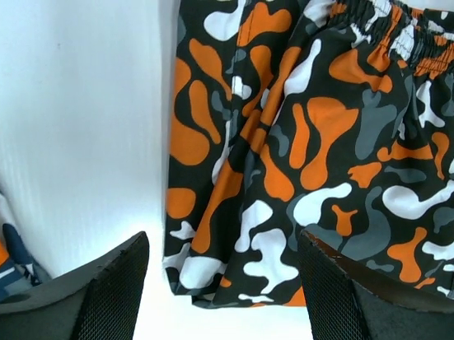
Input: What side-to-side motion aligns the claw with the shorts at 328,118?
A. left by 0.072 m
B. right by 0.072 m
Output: B
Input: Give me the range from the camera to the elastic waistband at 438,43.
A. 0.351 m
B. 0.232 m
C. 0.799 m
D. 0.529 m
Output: B
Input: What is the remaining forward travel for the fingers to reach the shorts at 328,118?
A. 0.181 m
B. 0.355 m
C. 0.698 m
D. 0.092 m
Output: D
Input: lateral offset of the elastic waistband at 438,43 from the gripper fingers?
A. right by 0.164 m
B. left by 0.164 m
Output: A
